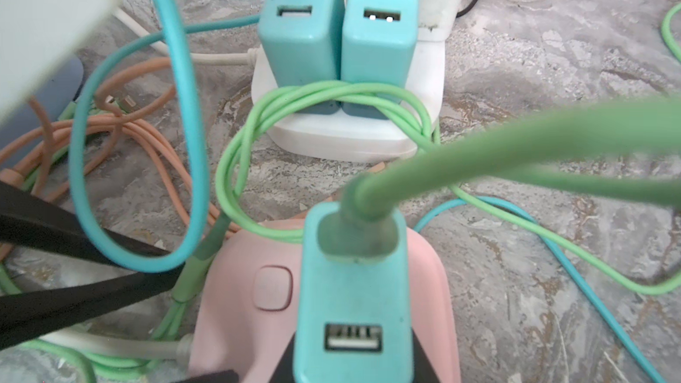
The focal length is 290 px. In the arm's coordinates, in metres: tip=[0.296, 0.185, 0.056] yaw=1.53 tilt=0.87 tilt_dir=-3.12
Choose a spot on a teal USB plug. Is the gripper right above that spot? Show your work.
Teal USB plug: pixel (353, 306)
Spot straight below the gripper: (340, 344)
Error right in the picture ~ 0.007 m
Error up in the picture ~ 0.010 m
Picture right, in the arm's axes = (cos(yaw), sin(yaw)) = (cos(1.53), sin(1.53)) = (0.041, 0.999)
Picture up, in the arm's axes = (-sin(yaw), cos(yaw)) = (-0.999, 0.041)
Move = error right * picture right + error up * picture up = 0.007 * (0.041, 0.999) + 0.010 * (-0.999, 0.041) = (-0.010, 0.007) m
New position = tip + move = (0.296, 0.185) + (-0.010, 0.007) = (0.286, 0.192) m
Distance to move = sqrt((-0.010)**2 + 0.007**2) = 0.012 m
Lined up (within 0.02 m)? 0.012 < 0.02, so yes
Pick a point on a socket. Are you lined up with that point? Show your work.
Socket: pixel (430, 283)
Spot straight below the gripper: (340, 344)
Error right in the picture ~ 0.033 m
Error up in the picture ~ 0.017 m
Picture right, in the arm's axes = (cos(yaw), sin(yaw)) = (cos(1.53), sin(1.53)) = (0.041, 0.999)
Picture up, in the arm's axes = (-sin(yaw), cos(yaw)) = (-0.999, 0.041)
Move = error right * picture right + error up * picture up = 0.033 * (0.041, 0.999) + 0.017 * (-0.999, 0.041) = (-0.016, 0.034) m
New position = tip + move = (0.296, 0.185) + (-0.016, 0.034) = (0.280, 0.219) m
Distance to move = sqrt((-0.016)**2 + 0.034**2) = 0.038 m
Lined up (within 0.02 m)? 0.038 >= 0.02, so no
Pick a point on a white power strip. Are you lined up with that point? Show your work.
White power strip: pixel (353, 133)
Spot straight below the gripper: (340, 344)
Error right in the picture ~ 0.006 m
Error up in the picture ~ 0.080 m
Picture right, in the arm's axes = (cos(yaw), sin(yaw)) = (cos(1.53), sin(1.53)) = (0.041, 0.999)
Picture up, in the arm's axes = (-sin(yaw), cos(yaw)) = (-0.999, 0.041)
Move = error right * picture right + error up * picture up = 0.006 * (0.041, 0.999) + 0.080 * (-0.999, 0.041) = (-0.080, 0.009) m
New position = tip + move = (0.296, 0.185) + (-0.080, 0.009) = (0.216, 0.194) m
Distance to move = sqrt((-0.080)**2 + 0.009**2) = 0.081 m
Lined up (within 0.02 m)? 0.081 >= 0.02, so no
